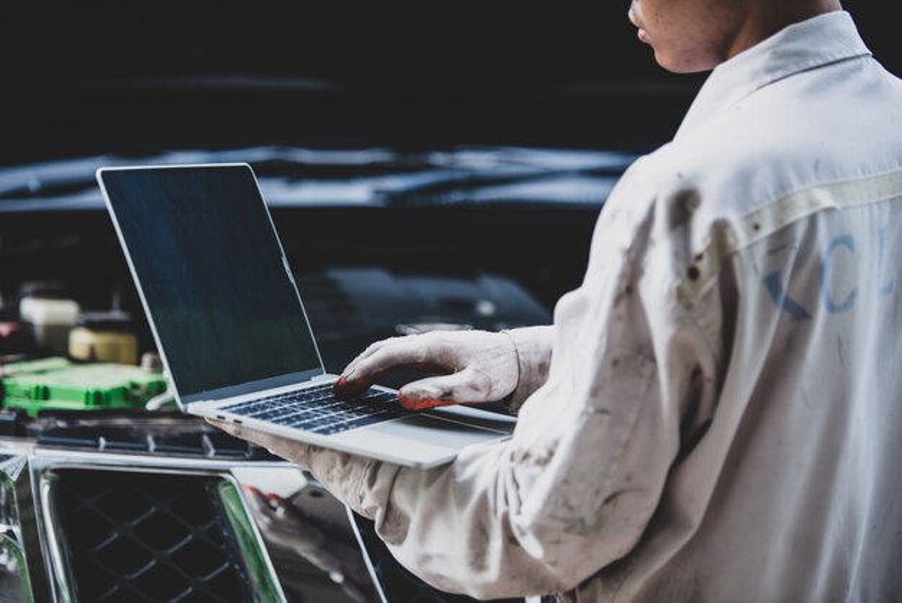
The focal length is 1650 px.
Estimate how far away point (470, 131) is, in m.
2.388
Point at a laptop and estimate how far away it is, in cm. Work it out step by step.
Position in the image: (255, 322)
Opposite edges: (97, 172), (431, 466)
Apparent size = √((431 - 97)² + (466 - 172)²) = 445 px
True size ≈ 37.5 cm
Depth = focal length · true size / apparent size = 1650 · 37.5 / 445 = 139.0 cm
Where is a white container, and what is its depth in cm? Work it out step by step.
Position in the image: (49, 320)
Opposite edges: (23, 297), (68, 339)
Apparent size = √((68 - 23)² + (339 - 297)²) = 62 px
True size ≈ 7.2 cm
Depth = focal length · true size / apparent size = 1650 · 7.2 / 62 = 191.6 cm
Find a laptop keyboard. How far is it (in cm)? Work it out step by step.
Position in the image: (322, 410)
Opposite edges: (221, 408), (407, 413)
Apparent size = √((407 - 221)² + (413 - 408)²) = 186 px
True size ≈ 14.9 cm
Depth = focal length · true size / apparent size = 1650 · 14.9 / 186 = 132.2 cm
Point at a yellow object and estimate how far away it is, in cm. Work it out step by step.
Position in the image: (103, 344)
Opposite edges: (69, 338), (137, 349)
Apparent size = √((137 - 69)² + (349 - 338)²) = 69 px
True size ≈ 7.7 cm
Depth = focal length · true size / apparent size = 1650 · 7.7 / 69 = 184.1 cm
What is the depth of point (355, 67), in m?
2.368
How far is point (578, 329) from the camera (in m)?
1.110
